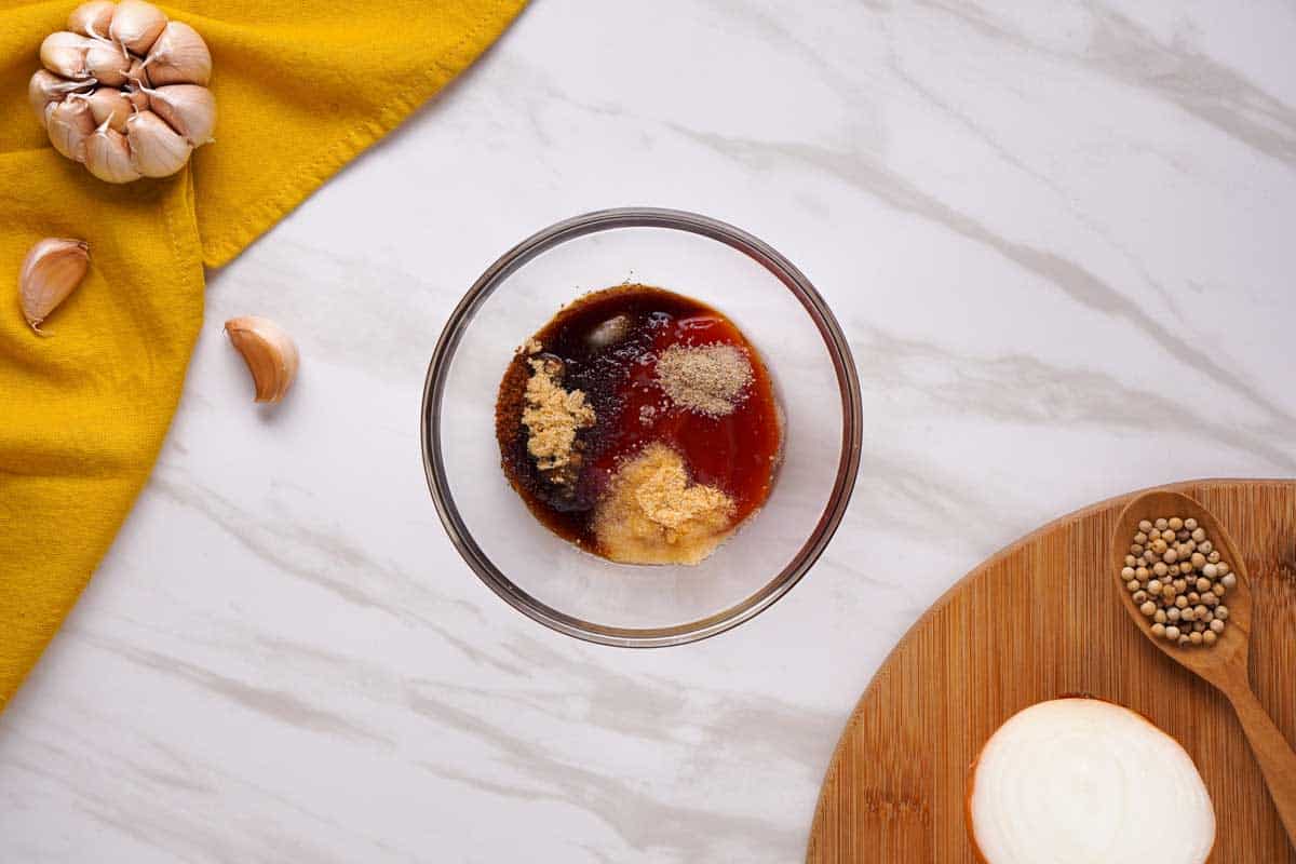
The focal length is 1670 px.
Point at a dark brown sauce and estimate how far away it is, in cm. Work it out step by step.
Pixel: (637, 407)
Endpoints: (495, 413), (775, 402)
Span in the image = sqrt((775 - 495)^2 + (413 - 402)^2) = 280 px
Physical span: about 10.2 cm
Depth = focal length * physical span / span in the image = 1670 * 10.2 / 280 = 60.8 cm
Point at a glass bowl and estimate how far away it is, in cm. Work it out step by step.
Pixel: (592, 577)
Endpoints: (507, 599), (779, 254)
Span in the image = sqrt((779 - 507)^2 + (599 - 254)^2) = 439 px
Physical span: about 16.3 cm
Depth = focal length * physical span / span in the image = 1670 * 16.3 / 439 = 62.0 cm
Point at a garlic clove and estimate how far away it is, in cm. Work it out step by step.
Pixel: (51, 277)
Endpoints: (25, 318), (72, 240)
Span in the image = sqrt((72 - 25)^2 + (318 - 240)^2) = 91 px
Physical span: about 3.5 cm
Depth = focal length * physical span / span in the image = 1670 * 3.5 / 91 = 64.2 cm
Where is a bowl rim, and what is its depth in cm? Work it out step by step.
Pixel: (702, 231)
Endpoints: (516, 608), (769, 246)
Span in the image = sqrt((769 - 516)^2 + (608 - 246)^2) = 442 px
Physical span: about 16.2 cm
Depth = focal length * physical span / span in the image = 1670 * 16.2 / 442 = 61.2 cm
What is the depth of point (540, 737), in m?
0.66
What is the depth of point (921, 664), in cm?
63.2
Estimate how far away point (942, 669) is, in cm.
63.2
